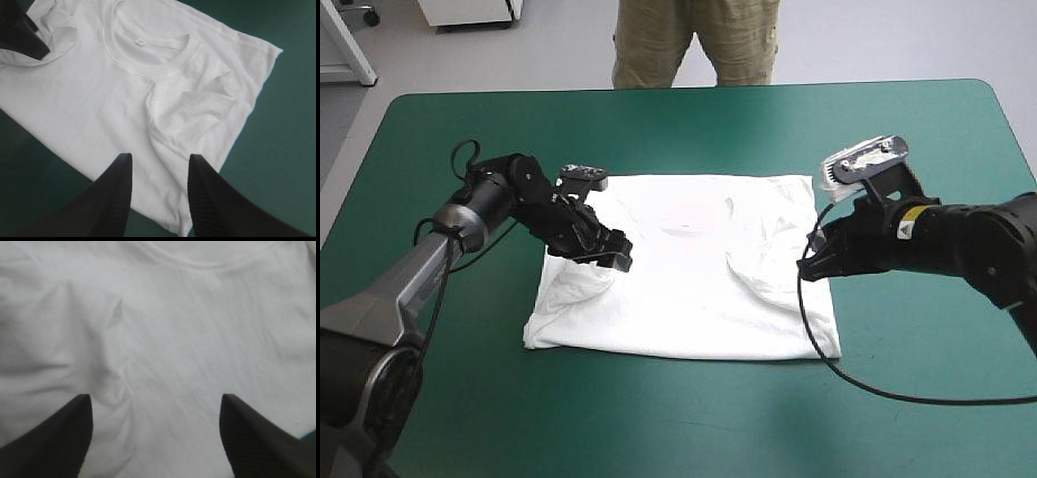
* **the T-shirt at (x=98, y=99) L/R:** left
